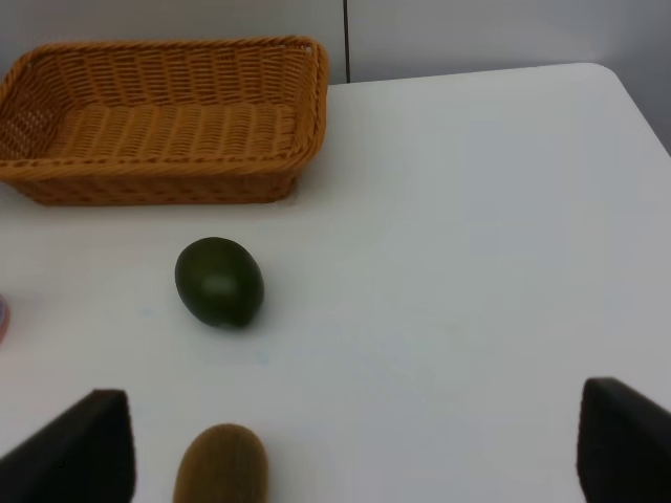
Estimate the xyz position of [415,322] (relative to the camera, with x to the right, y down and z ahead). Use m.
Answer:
(0.060, 0.048, 0.462)

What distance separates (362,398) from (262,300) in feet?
0.336

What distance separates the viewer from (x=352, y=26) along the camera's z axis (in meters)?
0.680

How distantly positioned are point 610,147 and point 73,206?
49.2 cm

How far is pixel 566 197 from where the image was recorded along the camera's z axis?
54.6cm

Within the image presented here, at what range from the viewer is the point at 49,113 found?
64.7cm

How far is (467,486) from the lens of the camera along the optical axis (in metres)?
0.378

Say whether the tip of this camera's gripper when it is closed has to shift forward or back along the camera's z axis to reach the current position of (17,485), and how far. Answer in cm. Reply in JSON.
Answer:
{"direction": "back", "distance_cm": 3.5}

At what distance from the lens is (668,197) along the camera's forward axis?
541 mm

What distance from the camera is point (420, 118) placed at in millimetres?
639

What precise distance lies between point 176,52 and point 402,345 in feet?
1.280

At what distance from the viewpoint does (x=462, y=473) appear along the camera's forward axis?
384 mm

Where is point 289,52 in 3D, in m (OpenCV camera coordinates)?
(-0.044, -0.204, 0.636)

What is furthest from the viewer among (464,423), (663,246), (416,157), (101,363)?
(416,157)

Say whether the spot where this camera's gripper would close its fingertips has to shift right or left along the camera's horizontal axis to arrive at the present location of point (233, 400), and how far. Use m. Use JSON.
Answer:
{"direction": "left", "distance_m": 0.072}

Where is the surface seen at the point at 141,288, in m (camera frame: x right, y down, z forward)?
(-0.151, 0.025, 0.498)

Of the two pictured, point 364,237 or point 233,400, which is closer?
point 233,400

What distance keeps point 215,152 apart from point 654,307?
40.3cm

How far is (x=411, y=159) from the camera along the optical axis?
593 millimetres

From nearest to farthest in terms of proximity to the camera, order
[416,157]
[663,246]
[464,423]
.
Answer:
[464,423], [663,246], [416,157]

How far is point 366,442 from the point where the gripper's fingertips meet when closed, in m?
0.293

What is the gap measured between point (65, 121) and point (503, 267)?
47.0 cm

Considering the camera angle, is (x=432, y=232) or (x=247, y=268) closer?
(x=247, y=268)

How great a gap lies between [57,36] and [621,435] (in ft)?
2.391

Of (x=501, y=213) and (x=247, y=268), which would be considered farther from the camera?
(x=501, y=213)

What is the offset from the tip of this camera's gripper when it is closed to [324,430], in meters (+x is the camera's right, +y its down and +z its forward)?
(-0.010, 0.081, 0.287)

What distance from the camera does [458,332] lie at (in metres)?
0.454
